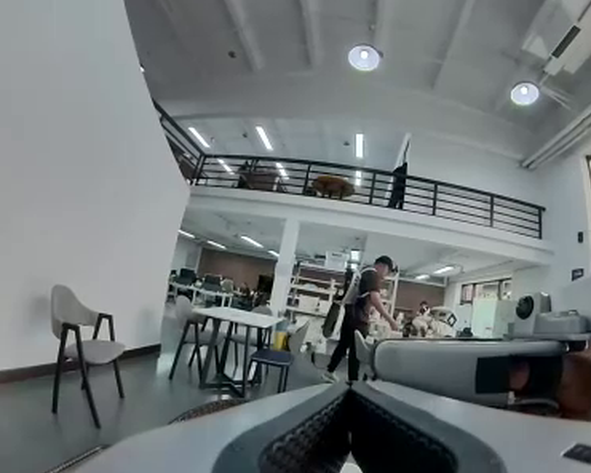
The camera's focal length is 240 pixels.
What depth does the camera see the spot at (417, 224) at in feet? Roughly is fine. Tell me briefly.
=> Looks like 13 feet.
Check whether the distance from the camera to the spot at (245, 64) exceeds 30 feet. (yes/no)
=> No
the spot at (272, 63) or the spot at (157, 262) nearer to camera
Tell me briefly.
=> The spot at (157, 262) is closer.
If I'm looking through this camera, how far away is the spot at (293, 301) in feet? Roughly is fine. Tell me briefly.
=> The camera is 14 feet from the spot at (293, 301).
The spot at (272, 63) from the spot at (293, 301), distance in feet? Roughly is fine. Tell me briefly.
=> My estimate is 18 feet.
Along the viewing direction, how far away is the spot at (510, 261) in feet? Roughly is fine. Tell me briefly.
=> About 14 feet from the camera.
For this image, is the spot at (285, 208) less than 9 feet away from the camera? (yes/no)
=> No
